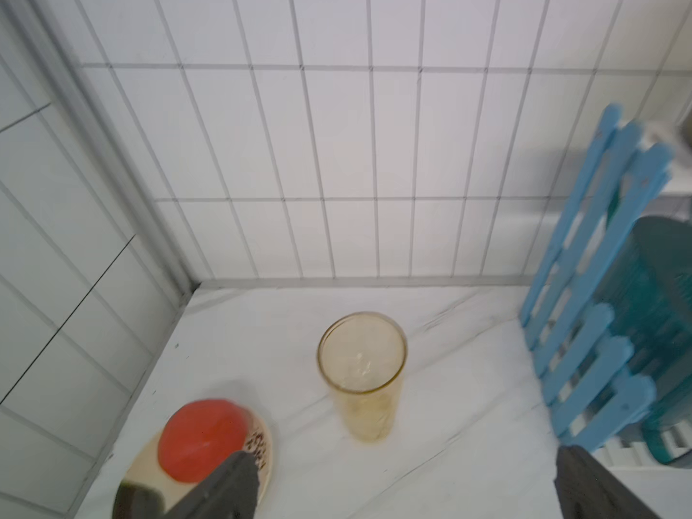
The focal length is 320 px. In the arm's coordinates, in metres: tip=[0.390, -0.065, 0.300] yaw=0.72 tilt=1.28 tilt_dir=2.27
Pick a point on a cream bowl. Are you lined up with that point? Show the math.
Cream bowl: pixel (267, 437)
Spot straight below the gripper: below the image
Offset right in the image ≈ -0.127 m
Offset up in the image ≈ 0.116 m
Image right, in the arm's axes = (cos(yaw), sin(yaw)) = (cos(0.72), sin(0.72)) = (0.752, 0.659)
Image up, in the arm's axes = (-sin(yaw), cos(yaw)) = (-0.659, 0.752)
Move = offset right × image right + offset up × image up = -0.127 × (0.752, 0.659) + 0.116 × (-0.659, 0.752) = (-0.172, 0.004) m
Target = tip + move = (0.390, -0.065) + (-0.172, 0.004) = (0.218, -0.061) m
Length of the move = √((-0.172)² + 0.004²) = 0.172 m
Lined up (within 0.02 m)? 0.172 ≥ 0.02, so no
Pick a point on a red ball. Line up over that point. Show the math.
Red ball: pixel (202, 437)
Spot straight below the gripper: below the image
Offset right in the image ≈ -0.173 m
Offset up in the image ≈ 0.094 m
Image right, in the arm's axes = (cos(yaw), sin(yaw)) = (cos(0.72), sin(0.72)) = (0.752, 0.659)
Image up, in the arm's axes = (-sin(yaw), cos(yaw)) = (-0.659, 0.752)
Move = offset right × image right + offset up × image up = -0.173 × (0.752, 0.659) + 0.094 × (-0.659, 0.752) = (-0.192, -0.043) m
Target = tip + move = (0.390, -0.065) + (-0.192, -0.043) = (0.198, -0.108) m
Length of the move = √((-0.192)² + (-0.043)²) = 0.197 m
Lined up to begin with (within 0.02 m)? 0.197 ≥ 0.02, so no
